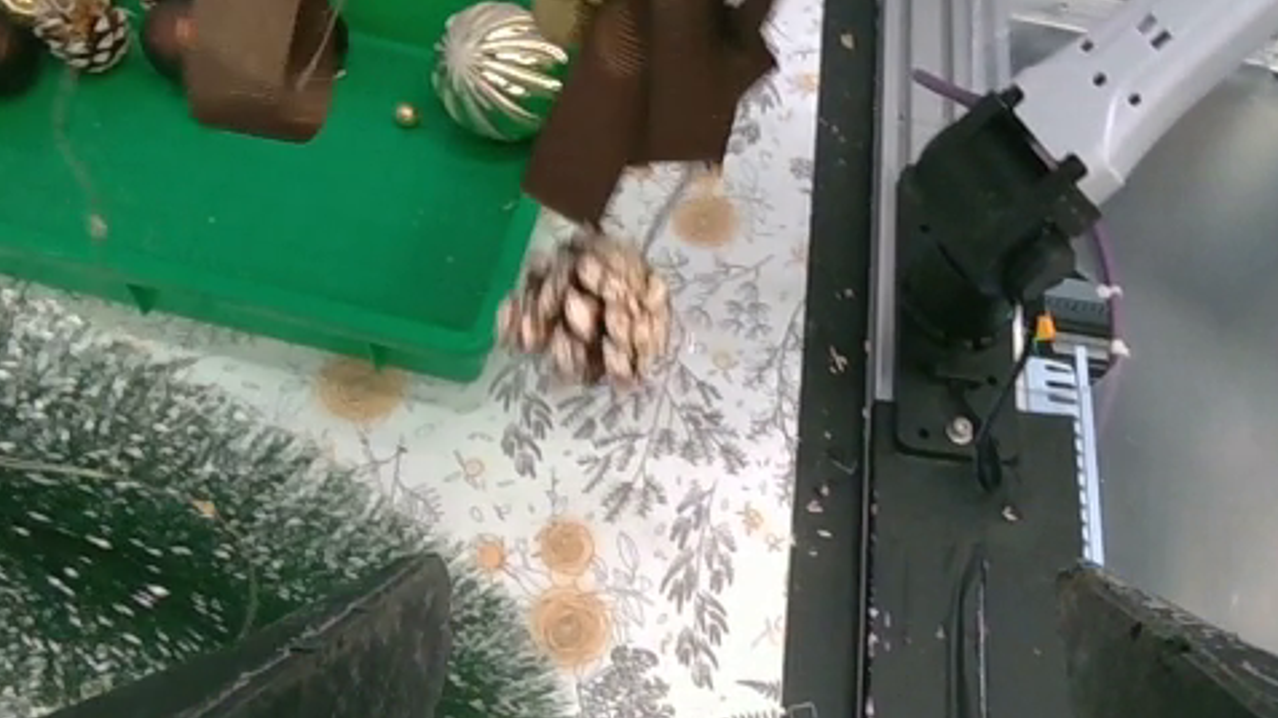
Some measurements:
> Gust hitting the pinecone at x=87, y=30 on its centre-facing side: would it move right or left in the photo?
left
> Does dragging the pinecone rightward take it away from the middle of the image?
no
